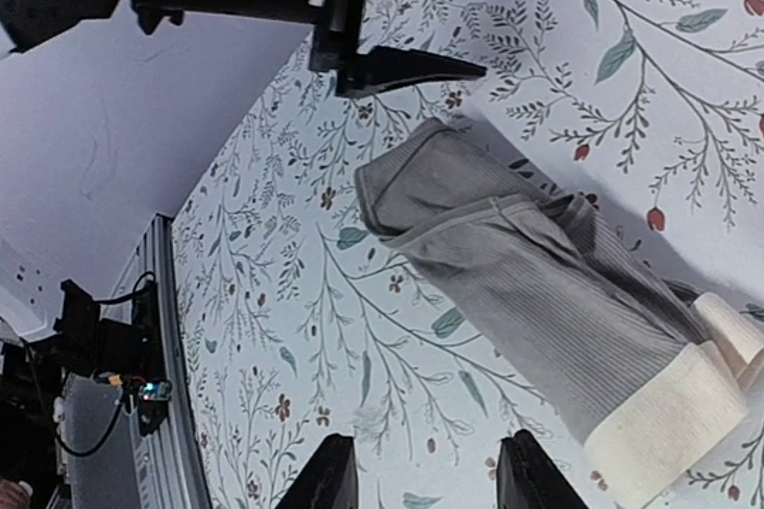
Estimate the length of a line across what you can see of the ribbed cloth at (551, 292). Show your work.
Actual size ≈ 7.3 cm
Edges: (495, 344), (615, 234)
Size in the image = √((615 − 495)² + (344 − 234)²) = 163 px
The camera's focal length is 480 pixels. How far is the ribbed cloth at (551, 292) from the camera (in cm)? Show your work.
Depth = focal length × actual size / size in the image = 480 × 7.3 / 163 = 21.5 cm
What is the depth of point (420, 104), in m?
0.343
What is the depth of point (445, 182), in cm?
26.7
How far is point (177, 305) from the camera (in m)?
0.495
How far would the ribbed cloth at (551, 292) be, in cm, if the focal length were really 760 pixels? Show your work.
Depth = focal length × actual size / size in the image = 760 × 7.3 / 163 = 34.0 cm
